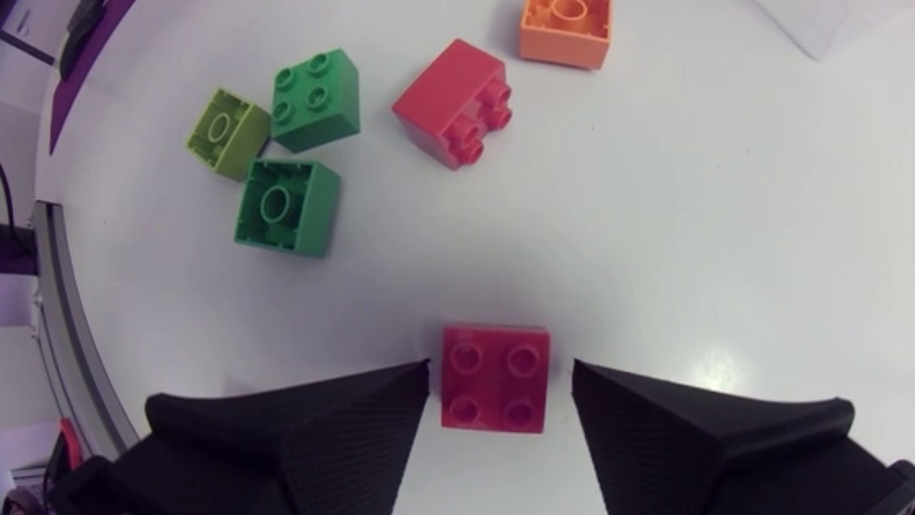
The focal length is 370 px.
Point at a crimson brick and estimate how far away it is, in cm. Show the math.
Pixel: (494, 398)
Endpoints: (441, 375), (547, 381)
Apparent size = √((547 − 441)² + (381 − 375)²) = 106 px
True size ≈ 3.1 cm
Depth = focal length × true size / apparent size = 370 × 3.1 / 106 = 10.8 cm
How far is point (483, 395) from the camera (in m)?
0.11
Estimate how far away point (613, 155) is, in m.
0.13
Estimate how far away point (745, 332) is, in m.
0.12
